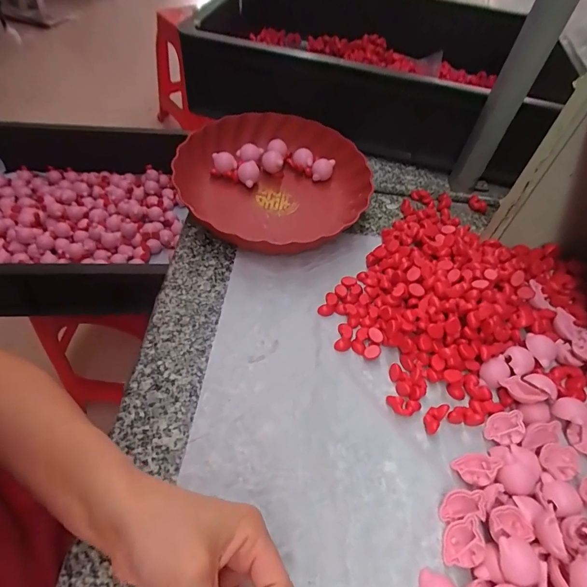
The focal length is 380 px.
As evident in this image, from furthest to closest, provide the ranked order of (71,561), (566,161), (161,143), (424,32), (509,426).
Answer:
(161,143)
(424,32)
(566,161)
(509,426)
(71,561)

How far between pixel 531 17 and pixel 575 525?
0.49m

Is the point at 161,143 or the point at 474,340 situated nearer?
the point at 474,340

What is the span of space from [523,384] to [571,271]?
7.07 inches

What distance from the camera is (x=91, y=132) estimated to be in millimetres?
841

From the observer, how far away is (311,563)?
0.27 metres

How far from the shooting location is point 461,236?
1.490ft

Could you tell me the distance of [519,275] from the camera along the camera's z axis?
0.41 metres

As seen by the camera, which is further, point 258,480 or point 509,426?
point 509,426

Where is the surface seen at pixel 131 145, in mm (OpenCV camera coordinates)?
(-373, -340, 873)

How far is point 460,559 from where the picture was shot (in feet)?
0.90

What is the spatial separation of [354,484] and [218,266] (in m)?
0.26

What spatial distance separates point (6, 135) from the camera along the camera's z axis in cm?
88.6

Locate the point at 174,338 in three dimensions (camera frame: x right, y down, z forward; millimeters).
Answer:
(-118, 44, 376)

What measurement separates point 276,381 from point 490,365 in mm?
208

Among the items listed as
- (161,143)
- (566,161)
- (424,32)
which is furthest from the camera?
(161,143)

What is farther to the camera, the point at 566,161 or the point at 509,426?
the point at 566,161

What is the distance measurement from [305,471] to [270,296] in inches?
7.17

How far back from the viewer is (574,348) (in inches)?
14.86

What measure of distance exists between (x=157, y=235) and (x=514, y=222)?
605 millimetres

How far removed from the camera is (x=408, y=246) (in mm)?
453

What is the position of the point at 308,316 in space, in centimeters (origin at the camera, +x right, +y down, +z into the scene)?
(1.6, 2.5, 40.2)

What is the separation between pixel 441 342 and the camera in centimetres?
37.9
